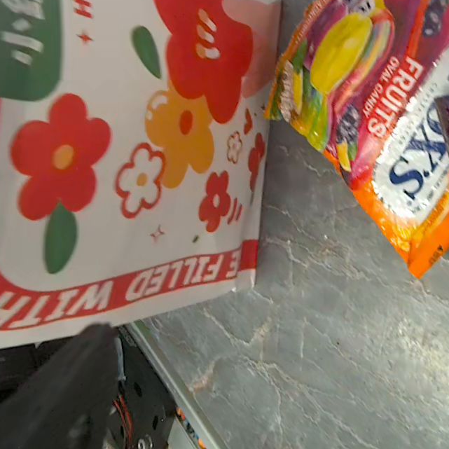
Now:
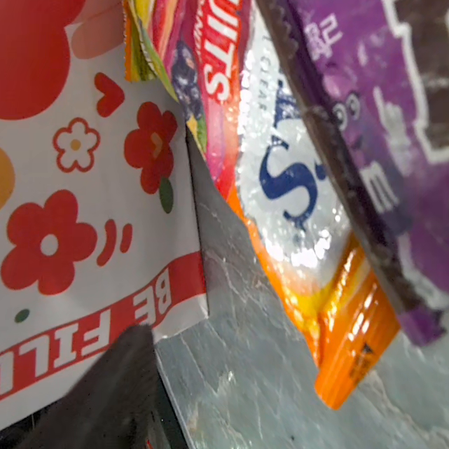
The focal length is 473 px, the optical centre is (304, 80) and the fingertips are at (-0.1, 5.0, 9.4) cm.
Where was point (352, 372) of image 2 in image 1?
[430, 259]
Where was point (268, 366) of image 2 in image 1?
[323, 304]
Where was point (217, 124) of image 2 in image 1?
[371, 146]
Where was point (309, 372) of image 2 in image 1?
[365, 295]
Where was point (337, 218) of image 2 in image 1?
[436, 191]
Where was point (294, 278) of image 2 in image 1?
[402, 221]
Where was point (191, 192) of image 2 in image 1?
[261, 198]
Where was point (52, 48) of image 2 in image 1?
[236, 87]
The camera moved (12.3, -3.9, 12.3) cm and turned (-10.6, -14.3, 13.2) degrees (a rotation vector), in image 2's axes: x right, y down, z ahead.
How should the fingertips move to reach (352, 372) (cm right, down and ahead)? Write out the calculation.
Same point in image 1: (430, 259)
Lens distortion: small
Corrected for the turn = (430, 259) rotated by (10.6, 14.3, -13.2) degrees = (590, 130)
Parallax in y = 130 − 372 = -242 px
Pixels from centre = 130 − 80 = 50 px
Depth = (focal length × move down − pixels from centre × move ahead) ÷ parallax = (473 × (-3.9) − 50 × 12.3) ÷ (-242) = (-1844.7 − 615) ÷ (-242) = -2459.7 ÷ (-242) = 10.2 cm
Right of the camera ≈ 1.0 cm
Down from the camera ≈ 5.9 cm
From the fingertips = (right, down, depth) − fingertips = (1.0, 5.9, 10.2) − (-0.1, 5.0, 9.4) = (1.1, 0.9, 0.8) cm
Between the fingers? maybe
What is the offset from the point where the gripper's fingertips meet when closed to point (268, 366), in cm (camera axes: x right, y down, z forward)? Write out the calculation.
Same point in image 1: (323, 304)
Lens distortion: small
Corrected for the turn = (323, 304) rotated by (10.6, 14.3, -13.2) degrees = (480, 190)
Parallax in x = 480 − 268 = 212 px
Pixels from centre = 480 − 304 = 176 px
Depth = (focal length × move right − pixels from centre × move ahead) ÷ parallax = (473 × 12.3 − 176 × 12.3) ÷ 212 = (5817.9 − 2164.8) ÷ 212 = 3653.1 ÷ 212 = 17.2 cm
Right of the camera ≈ -1.3 cm
Down from the camera ≈ 9.7 cm
From the fingertips = (right, down, depth) − fingertips = (-1.3, 9.7, 17.2) − (-0.1, 5.0, 9.4) = (-1.2, 4.7, 7.8) cm
Between the fingers? no
